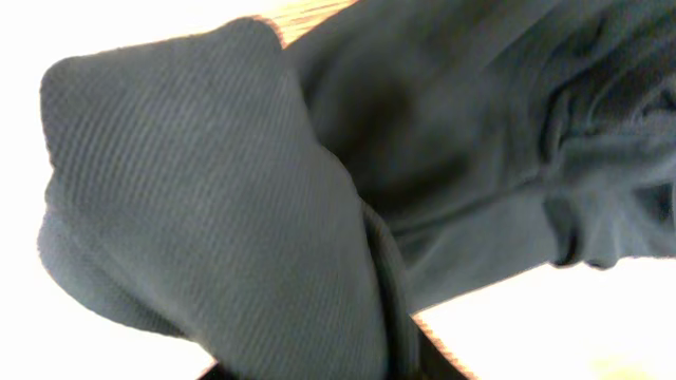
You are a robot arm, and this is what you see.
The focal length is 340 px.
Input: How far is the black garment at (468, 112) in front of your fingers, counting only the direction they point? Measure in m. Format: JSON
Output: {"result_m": 0.112}
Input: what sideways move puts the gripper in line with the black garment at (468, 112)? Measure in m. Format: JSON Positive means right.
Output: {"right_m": 0.069}
